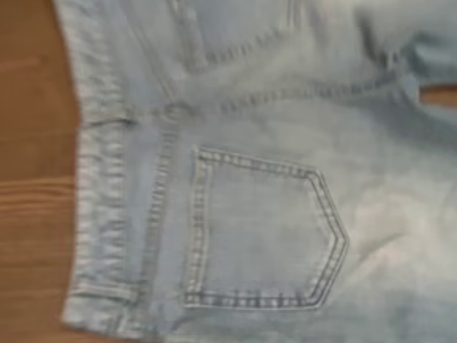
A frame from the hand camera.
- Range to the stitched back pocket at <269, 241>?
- 42.9 centimeters
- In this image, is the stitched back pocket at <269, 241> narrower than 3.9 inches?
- No
